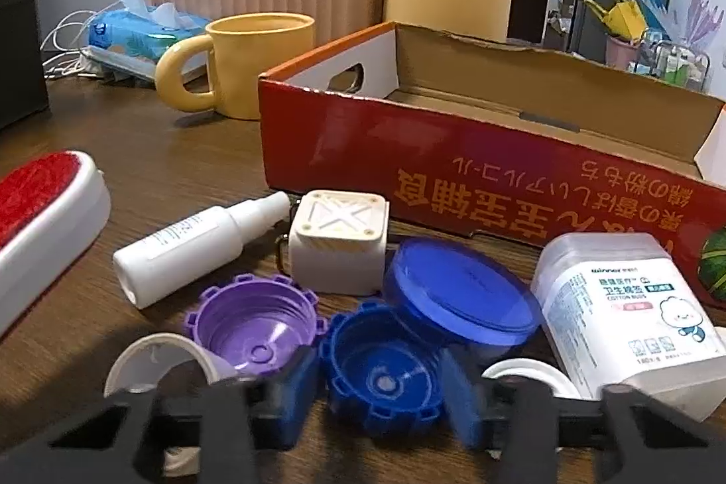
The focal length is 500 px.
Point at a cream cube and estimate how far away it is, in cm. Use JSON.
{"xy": [339, 240], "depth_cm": 21.3}
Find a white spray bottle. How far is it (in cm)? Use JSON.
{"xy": [200, 246], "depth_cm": 21.9}
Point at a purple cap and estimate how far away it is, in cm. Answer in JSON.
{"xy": [253, 333], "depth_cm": 19.9}
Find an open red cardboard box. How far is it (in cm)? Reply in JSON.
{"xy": [512, 187], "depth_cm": 24.3}
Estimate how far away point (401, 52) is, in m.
0.454
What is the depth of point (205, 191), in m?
0.303
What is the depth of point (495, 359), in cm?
16.2
